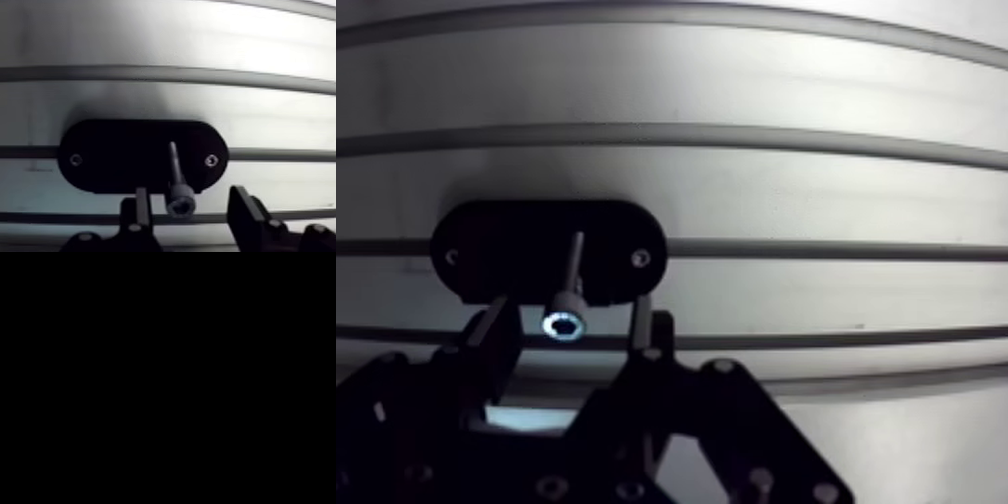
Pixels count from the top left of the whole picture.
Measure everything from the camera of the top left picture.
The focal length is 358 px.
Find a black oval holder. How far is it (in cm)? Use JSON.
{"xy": [107, 157], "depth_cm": 20.8}
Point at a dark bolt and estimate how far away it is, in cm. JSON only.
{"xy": [179, 197], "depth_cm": 17.3}
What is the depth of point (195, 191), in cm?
21.8
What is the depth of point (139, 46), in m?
0.192
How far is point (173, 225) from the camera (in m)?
0.247
